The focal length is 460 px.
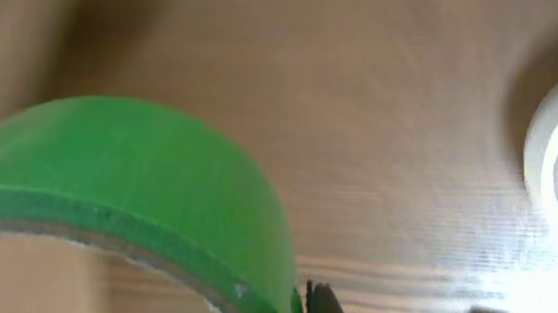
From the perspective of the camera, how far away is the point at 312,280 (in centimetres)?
24.8

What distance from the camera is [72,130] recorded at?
0.087 meters

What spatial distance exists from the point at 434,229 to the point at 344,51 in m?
0.100

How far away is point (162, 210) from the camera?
6.9cm

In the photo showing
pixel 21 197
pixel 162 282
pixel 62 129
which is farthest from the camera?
pixel 162 282

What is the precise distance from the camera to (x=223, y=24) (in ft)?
0.707

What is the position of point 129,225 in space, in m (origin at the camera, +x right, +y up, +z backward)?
(-0.021, -0.010, -0.064)

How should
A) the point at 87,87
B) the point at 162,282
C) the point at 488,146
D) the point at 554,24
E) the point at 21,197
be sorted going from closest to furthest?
the point at 21,197 < the point at 554,24 < the point at 488,146 < the point at 87,87 < the point at 162,282

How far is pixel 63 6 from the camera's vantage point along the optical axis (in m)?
0.227

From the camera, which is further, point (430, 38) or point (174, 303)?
point (174, 303)

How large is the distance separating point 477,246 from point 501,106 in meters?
0.071

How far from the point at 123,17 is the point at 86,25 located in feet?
0.070

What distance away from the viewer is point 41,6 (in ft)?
0.751

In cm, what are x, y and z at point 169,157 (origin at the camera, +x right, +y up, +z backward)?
(-2.1, 0.0, -8.9)

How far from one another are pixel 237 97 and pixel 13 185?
6.53 inches

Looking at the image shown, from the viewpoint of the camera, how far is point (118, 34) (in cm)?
22.6

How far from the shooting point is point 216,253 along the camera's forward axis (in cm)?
6.9

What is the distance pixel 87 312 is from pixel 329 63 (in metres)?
0.202

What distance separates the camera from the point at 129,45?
0.227 m

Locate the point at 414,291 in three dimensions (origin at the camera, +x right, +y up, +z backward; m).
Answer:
(0.072, -0.071, -0.239)

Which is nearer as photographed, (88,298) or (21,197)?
(21,197)

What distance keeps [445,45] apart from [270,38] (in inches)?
3.15

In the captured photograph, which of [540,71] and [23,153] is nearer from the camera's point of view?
[23,153]
